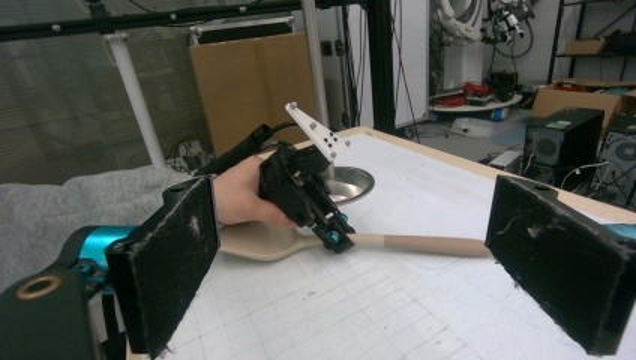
**Question:** Please determine how far apart the surface at (30, 167) and the surface at (333, 62) are. [feet] No need to be exact.
**Answer:** About 8ft

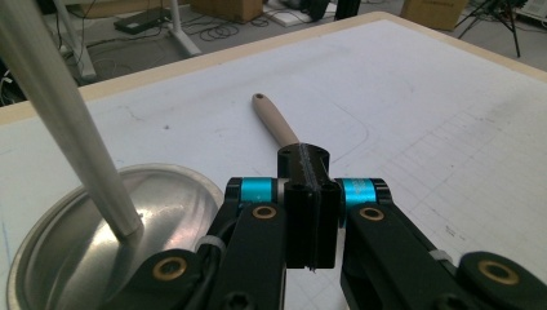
**Question:** Please determine how far apart the surface at (400, 22) and the surface at (27, 185) are. [feet] No need to be exact.
**Answer:** About 2ft

